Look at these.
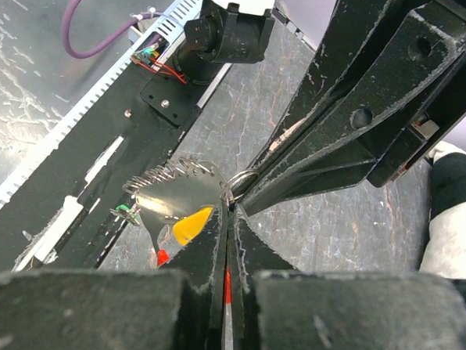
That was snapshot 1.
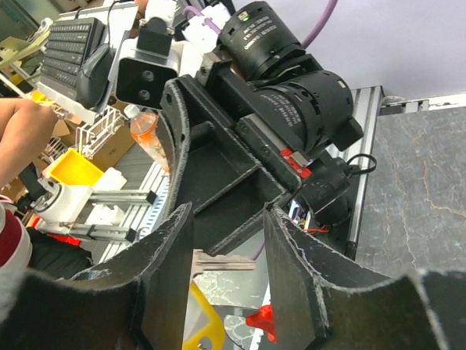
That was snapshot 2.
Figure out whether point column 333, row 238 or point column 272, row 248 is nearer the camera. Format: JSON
{"value": "point column 272, row 248"}
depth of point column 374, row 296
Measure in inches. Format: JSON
{"value_in": 1.6}
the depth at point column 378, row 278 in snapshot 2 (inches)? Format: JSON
{"value_in": 2.8}
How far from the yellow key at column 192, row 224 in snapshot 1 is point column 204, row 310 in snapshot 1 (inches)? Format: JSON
{"value_in": 5.8}
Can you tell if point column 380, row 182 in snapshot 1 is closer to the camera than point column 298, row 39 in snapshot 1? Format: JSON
{"value": true}
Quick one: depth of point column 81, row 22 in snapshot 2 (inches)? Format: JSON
{"value_in": 23.3}
